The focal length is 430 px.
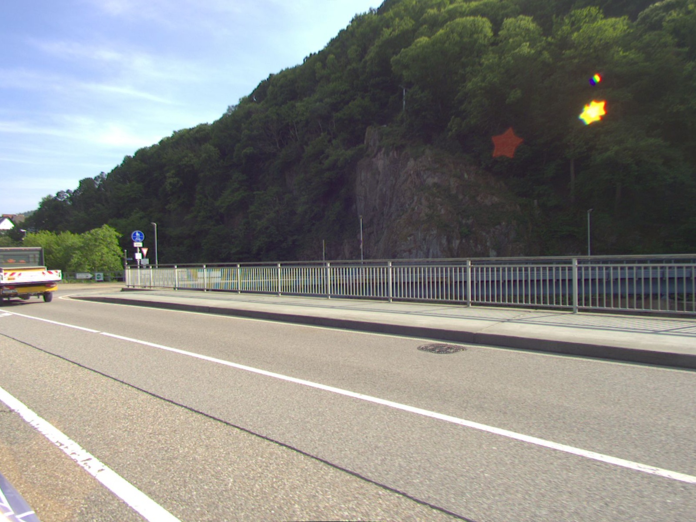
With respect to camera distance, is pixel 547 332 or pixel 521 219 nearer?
pixel 547 332

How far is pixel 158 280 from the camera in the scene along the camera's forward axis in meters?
20.9

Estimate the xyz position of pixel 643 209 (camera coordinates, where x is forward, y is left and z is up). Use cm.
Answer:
(6218, -4147, 708)

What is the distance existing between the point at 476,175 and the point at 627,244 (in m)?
22.8

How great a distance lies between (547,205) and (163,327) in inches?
2476

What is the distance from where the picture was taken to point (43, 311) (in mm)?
15281

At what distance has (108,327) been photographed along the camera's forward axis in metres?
10.5

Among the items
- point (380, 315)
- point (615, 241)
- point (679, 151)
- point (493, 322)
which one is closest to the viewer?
point (493, 322)

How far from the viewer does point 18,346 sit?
27.0 ft

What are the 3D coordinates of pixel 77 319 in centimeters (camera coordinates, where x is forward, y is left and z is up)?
(1246, 791, -166)

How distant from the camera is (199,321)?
11.4m

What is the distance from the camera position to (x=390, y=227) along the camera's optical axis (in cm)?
7647

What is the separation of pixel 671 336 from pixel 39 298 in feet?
68.0

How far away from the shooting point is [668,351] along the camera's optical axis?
6.00 meters

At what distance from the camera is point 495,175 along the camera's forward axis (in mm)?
71201

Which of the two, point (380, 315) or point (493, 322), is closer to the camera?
point (493, 322)

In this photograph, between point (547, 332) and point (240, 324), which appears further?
point (240, 324)

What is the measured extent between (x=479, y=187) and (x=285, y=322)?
210 feet

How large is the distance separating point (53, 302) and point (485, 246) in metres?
56.3

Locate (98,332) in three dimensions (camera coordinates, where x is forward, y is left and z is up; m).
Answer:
(9.89, 5.77, -1.60)

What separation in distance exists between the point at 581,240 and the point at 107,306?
61653mm

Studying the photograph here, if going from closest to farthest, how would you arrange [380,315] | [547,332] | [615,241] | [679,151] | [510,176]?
[547,332]
[380,315]
[679,151]
[615,241]
[510,176]

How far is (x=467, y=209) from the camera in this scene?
67567 millimetres
